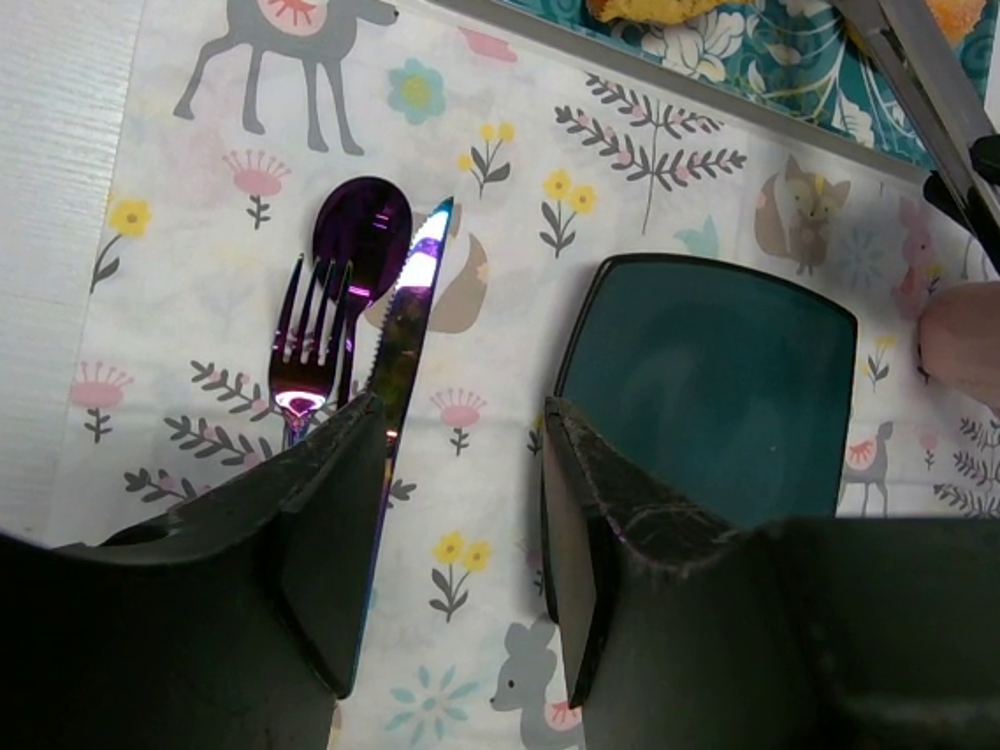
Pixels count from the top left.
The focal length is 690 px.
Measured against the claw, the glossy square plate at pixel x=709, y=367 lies right.
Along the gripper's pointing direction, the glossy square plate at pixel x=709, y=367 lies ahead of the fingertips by 12.4 centimeters.
